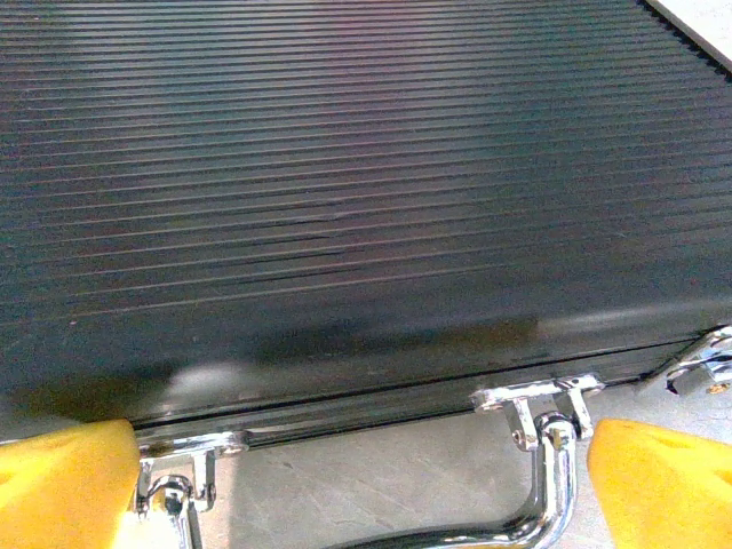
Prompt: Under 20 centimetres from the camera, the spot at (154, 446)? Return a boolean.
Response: True

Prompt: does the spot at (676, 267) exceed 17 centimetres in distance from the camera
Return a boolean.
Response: False

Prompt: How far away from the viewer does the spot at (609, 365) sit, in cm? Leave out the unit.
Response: 11.2

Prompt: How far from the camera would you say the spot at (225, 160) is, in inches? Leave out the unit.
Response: 4.4

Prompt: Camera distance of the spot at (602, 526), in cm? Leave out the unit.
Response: 12.6

